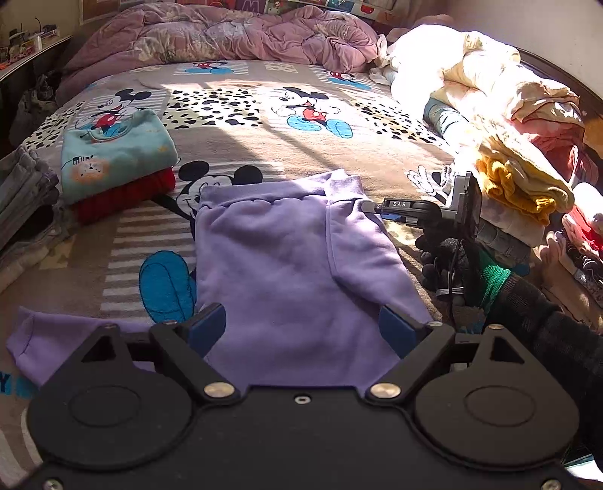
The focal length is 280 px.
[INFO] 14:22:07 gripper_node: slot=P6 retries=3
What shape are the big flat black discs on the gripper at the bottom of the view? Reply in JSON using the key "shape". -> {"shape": "round"}
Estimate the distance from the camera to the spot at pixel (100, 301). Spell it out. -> three hundred one millimetres
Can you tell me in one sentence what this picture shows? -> A purple garment is laid out on a bed with a cartoon-mouse blanket, with piles of clothes around it, while a gloved hand holds a gripper device at its edge.
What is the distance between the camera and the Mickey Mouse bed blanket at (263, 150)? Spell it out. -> five hundred eighty-eight millimetres
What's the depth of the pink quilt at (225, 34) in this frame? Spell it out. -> one thousand twenty-nine millimetres
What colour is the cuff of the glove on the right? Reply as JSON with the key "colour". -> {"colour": "green"}
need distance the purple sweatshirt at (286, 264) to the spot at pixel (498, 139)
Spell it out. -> four hundred forty-three millimetres
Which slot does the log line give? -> The log line gives the slot as P6.
